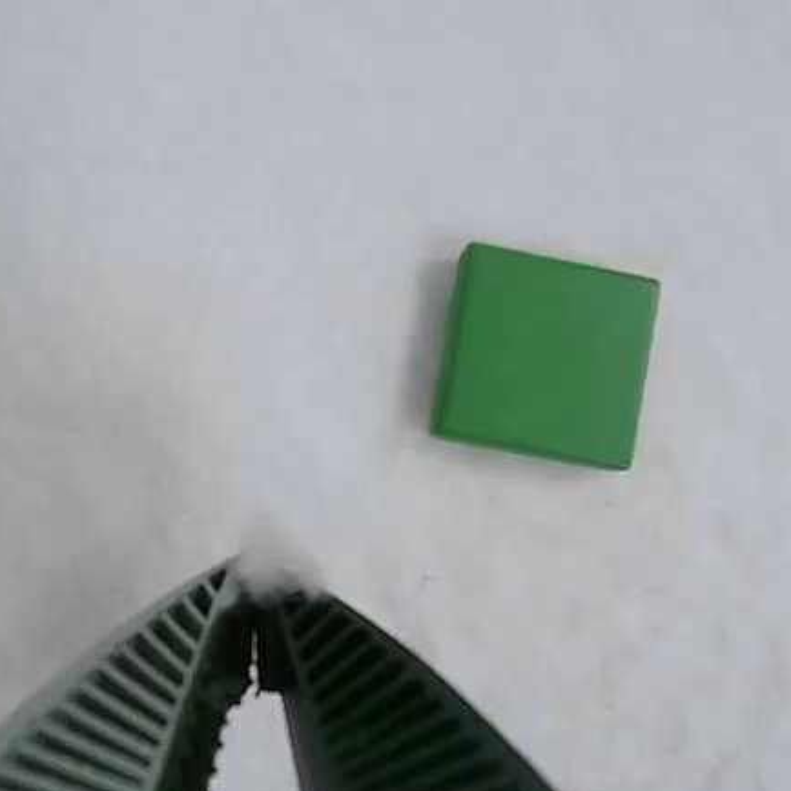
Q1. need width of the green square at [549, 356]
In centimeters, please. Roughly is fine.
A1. Probably around 4 cm.

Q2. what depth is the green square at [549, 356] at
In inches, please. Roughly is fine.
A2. Close to 6 in.

